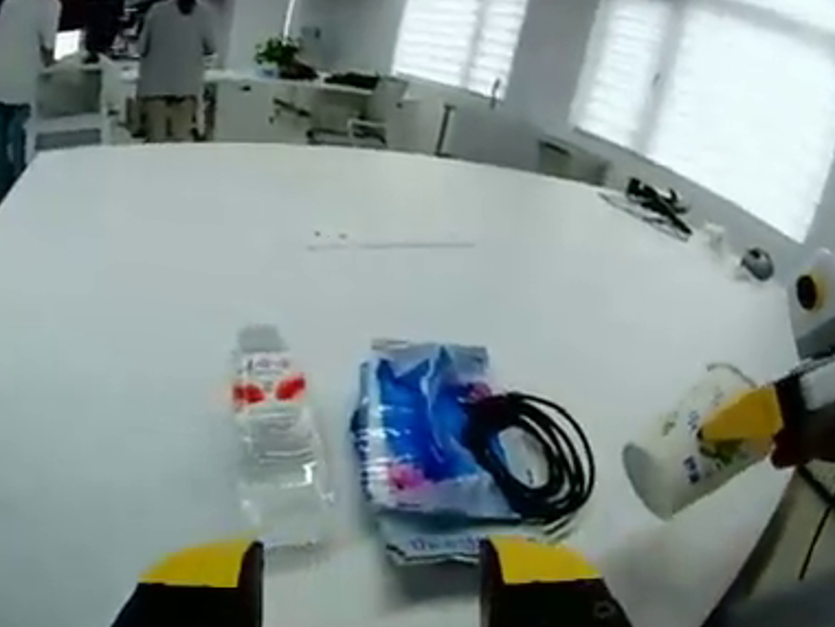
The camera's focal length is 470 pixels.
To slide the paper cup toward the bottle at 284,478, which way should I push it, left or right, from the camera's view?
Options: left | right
left
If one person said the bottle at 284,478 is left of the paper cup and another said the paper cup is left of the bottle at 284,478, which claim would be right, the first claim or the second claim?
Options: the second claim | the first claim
the first claim
